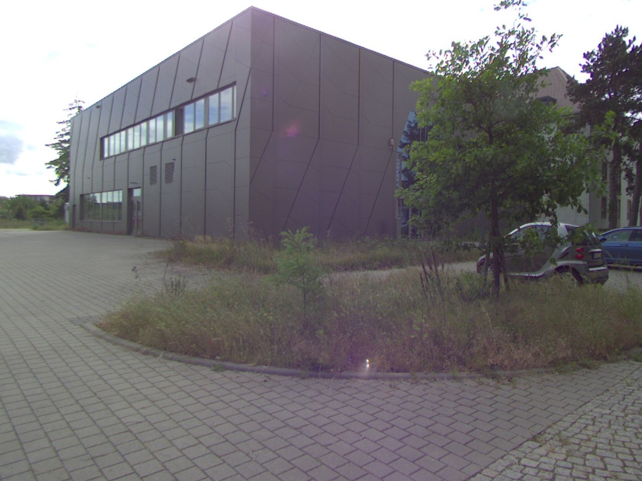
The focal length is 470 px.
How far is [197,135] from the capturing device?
75.5ft

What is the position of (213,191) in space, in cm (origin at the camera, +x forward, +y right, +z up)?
(2203, -513, 227)

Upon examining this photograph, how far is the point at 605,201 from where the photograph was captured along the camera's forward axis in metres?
48.1

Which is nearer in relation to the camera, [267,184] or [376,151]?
[267,184]

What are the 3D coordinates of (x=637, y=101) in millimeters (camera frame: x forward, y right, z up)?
(37257, 24944, 10546)

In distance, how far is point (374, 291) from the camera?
7304 mm

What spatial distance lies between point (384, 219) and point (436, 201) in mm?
16880

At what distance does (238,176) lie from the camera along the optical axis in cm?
2020

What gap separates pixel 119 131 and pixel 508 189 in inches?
1201

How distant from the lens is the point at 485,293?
842 centimetres

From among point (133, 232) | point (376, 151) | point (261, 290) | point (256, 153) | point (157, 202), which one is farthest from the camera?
point (133, 232)

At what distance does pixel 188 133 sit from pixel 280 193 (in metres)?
6.82

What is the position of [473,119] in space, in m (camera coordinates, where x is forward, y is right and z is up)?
(8.22, 2.67, 2.05)

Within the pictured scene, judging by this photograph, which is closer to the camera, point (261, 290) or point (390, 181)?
point (261, 290)

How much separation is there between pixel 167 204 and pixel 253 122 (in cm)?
897

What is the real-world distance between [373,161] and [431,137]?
1579 cm

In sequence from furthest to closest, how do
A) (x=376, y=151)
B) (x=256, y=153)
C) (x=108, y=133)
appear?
(x=108, y=133) > (x=376, y=151) > (x=256, y=153)

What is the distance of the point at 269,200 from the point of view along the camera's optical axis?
20.4 meters

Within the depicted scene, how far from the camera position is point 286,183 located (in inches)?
825

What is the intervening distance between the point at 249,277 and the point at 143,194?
2429 cm

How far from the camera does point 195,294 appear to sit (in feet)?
21.6

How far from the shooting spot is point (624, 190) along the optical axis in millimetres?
51969

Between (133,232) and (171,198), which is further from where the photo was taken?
(133,232)
